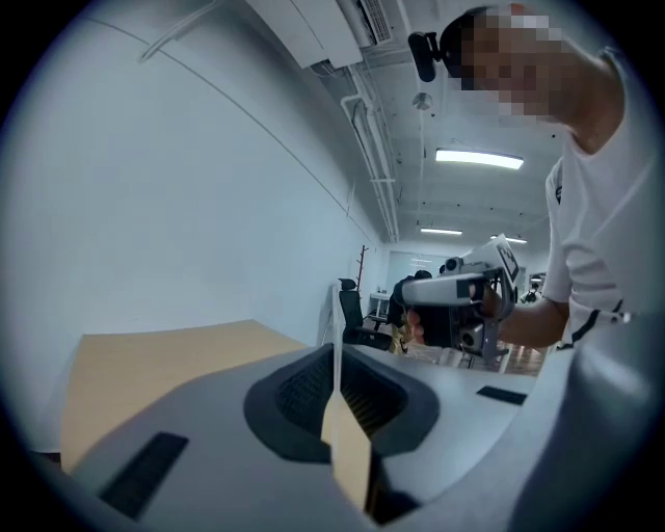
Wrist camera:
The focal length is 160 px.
z offset point (457, 165) from point (241, 201) ... 135.3 cm.
farther one between point (381, 290) and point (236, 357) ... Point (381, 290).
point (407, 298) camera depth ... 14.4 cm.
